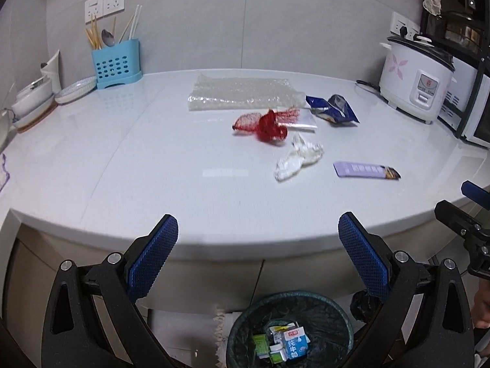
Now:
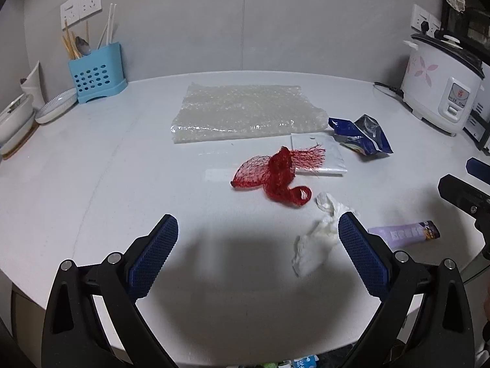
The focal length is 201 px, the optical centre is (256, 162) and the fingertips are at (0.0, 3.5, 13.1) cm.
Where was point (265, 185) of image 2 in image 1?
[256, 131]
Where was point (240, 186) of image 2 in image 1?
[239, 129]
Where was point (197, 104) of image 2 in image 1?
[206, 87]
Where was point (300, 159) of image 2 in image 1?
[282, 116]
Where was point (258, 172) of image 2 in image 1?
[252, 122]
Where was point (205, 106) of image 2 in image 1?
[212, 89]
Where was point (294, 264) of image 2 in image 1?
[275, 174]
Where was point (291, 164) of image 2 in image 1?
[275, 119]
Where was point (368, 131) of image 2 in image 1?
[337, 105]
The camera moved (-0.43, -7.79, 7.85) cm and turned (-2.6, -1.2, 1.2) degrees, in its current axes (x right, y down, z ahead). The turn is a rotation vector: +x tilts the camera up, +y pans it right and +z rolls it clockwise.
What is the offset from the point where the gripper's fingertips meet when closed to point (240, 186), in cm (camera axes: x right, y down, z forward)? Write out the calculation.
Same point in image 1: (239, 129)
Lens distortion: small
Without the rotation = (239, 129) rotated by (2.6, 1.2, -1.2) degrees = (242, 120)
Disparity in y = 120 - 186 = -66 px
Pixels from centre = 120 - 162 = -42 px
Depth = (focal length * move down - pixels from centre * move ahead) / disparity = (201 * (-7.79) - (-42) * 7.85) / (-66) = (-1565.79 - (-329.7)) / (-66) = -1236.09 / (-66) = 18.7 cm
Right of the camera = (x - centre x) * depth / focal length = (240 - 256) * 18.7 / 201 = -1.5 cm
Down from the camera = (y - centre y) * depth / focal length = (186 - 162) * 18.7 / 201 = 2.2 cm
From the fingertips = (right, down, depth) - fingertips = (-1.5, 2.2, 18.7) - (0.0, 3.5, 13.1) = (-1.5, -1.3, 5.6) cm
Between the fingers? no
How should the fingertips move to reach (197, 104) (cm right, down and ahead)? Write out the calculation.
Same point in image 1: (206, 87)
Lens distortion: too large to triangulate
Depth by eye ~ 30.7 cm
Right of the camera ~ -9.7 cm
Down from the camera ~ -9.4 cm
From the fingertips = (right, down, depth) - fingertips = (-9.7, -9.4, 30.7) - (0.0, 3.5, 13.1) = (-9.7, -12.9, 17.6) cm
Between the fingers? no
